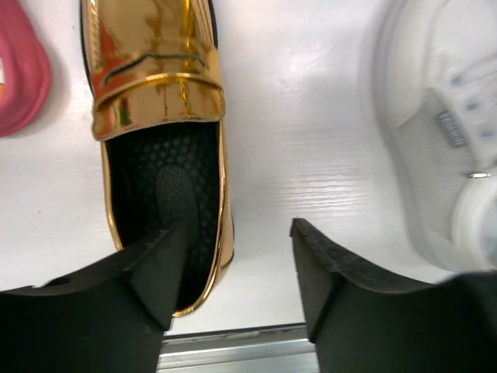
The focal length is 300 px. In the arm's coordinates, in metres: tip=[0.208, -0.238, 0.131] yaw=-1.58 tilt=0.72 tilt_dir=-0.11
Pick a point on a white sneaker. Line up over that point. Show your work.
White sneaker: at (436, 70)
Where the gripper would land: (231, 186)
Gap right in the picture ≈ 0.139 m
Gap up in the picture ≈ 0.087 m
Picture right, in the arm's axes = (cos(yaw), sin(yaw)) = (cos(-1.58), sin(-1.58)) = (-0.009, -1.000)
Picture up, in the arm's axes = (-sin(yaw), cos(yaw)) = (1.000, -0.009)
Move = gap right * picture right + gap up * picture up = 0.139 * (-0.009, -1.000) + 0.087 * (1.000, -0.009) = (0.086, -0.140) m
New position = tip + move = (0.208, -0.238) + (0.086, -0.140) = (0.294, -0.378) m
Distance to move = sqrt(0.086^2 + (-0.140)^2) = 0.164 m
Lined up before the move (within 0.02 m)? 0.164 >= 0.02, so no
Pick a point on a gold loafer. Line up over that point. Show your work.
Gold loafer: at (152, 61)
Where the gripper would land: (231, 186)
Gap right in the picture ≈ -0.046 m
Gap up in the picture ≈ 0.085 m
Picture right, in the arm's axes = (cos(yaw), sin(yaw)) = (cos(-1.58), sin(-1.58)) = (-0.009, -1.000)
Picture up, in the arm's axes = (-sin(yaw), cos(yaw)) = (1.000, -0.009)
Move = gap right * picture right + gap up * picture up = -0.046 * (-0.009, -1.000) + 0.085 * (1.000, -0.009) = (0.085, 0.045) m
New position = tip + move = (0.208, -0.238) + (0.085, 0.045) = (0.293, -0.193) m
Distance to move = sqrt(0.085^2 + 0.045^2) = 0.096 m
Lined up before the move (within 0.02 m)? 0.096 >= 0.02, so no
